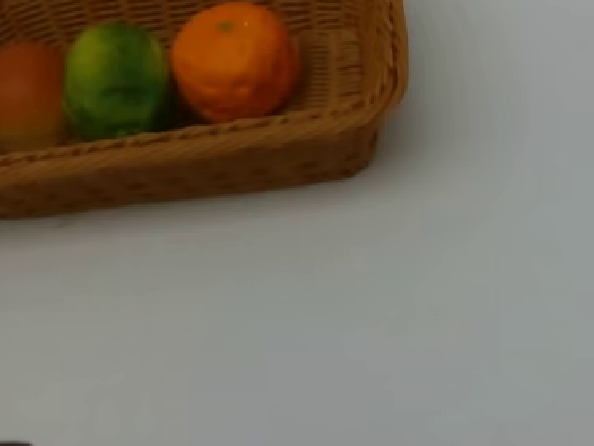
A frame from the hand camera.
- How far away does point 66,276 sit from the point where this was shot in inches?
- 21.2 inches
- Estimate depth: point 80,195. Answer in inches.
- 21.5 inches
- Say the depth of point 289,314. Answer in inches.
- 19.2 inches
